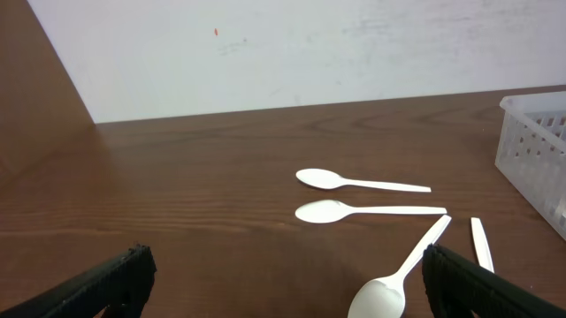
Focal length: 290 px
Q1. Gripper needs to go left or right to reach the utensil near (378, 303)? Tell me briefly.
A1. Right, that's it.

Q2. Relative to where the hand is now, is the white basket near (531, 157) left or right? Tell me briefly.
A2. Going by the photo, right.

Q3. Looking down the gripper's axis, how far ahead of the tips is the white basket near (531, 157)? In cm, please. Answer in a sentence.
A3. I'd say 19.8 centimetres.

Q4. The white spoon near (325, 211) is on the left or the right of the end effector? Tell me briefly.
A4. Right for the white spoon near (325, 211).

